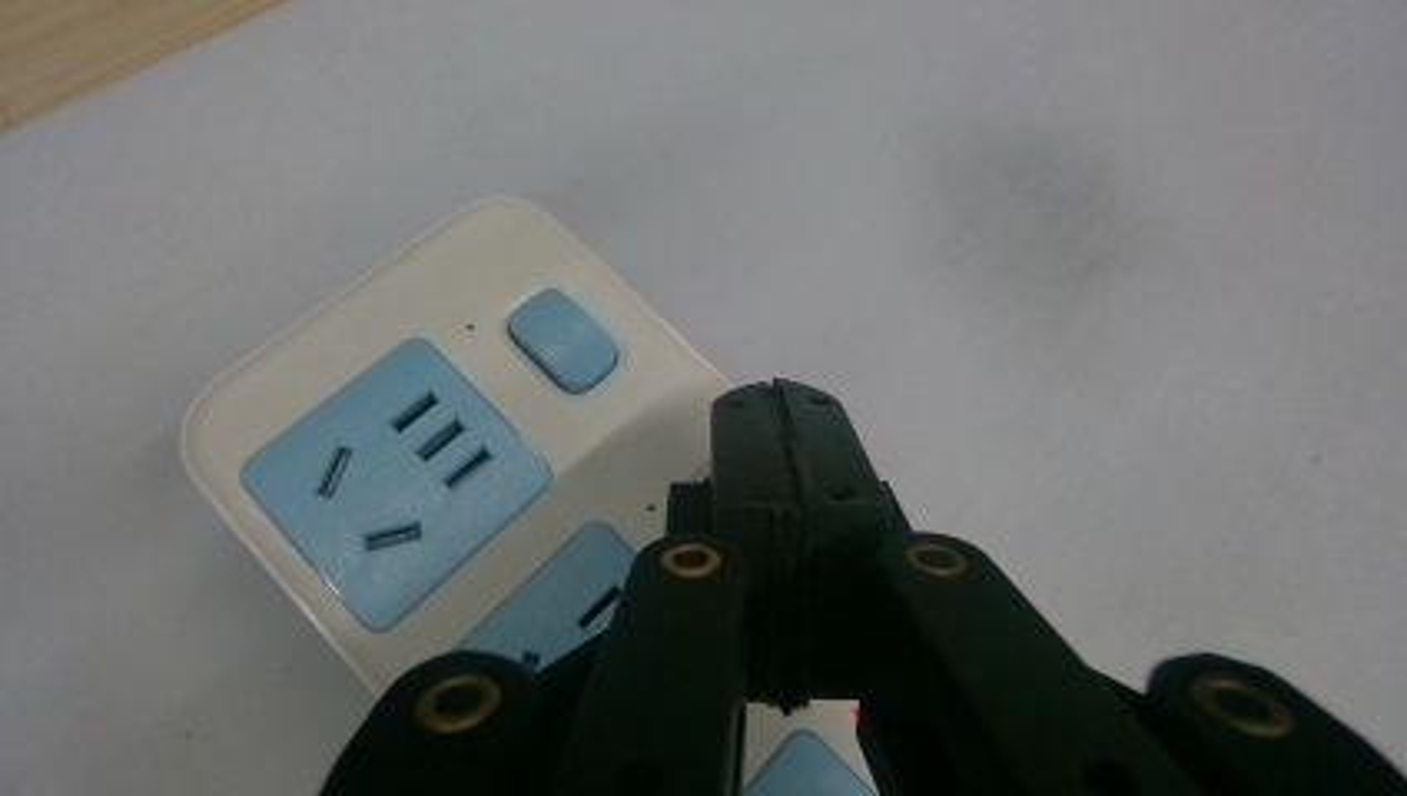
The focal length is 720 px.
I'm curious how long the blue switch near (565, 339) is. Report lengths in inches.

0.7 in.

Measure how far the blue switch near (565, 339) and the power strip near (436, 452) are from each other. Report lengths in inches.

1.1 in.

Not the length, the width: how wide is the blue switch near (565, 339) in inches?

0.5 in.

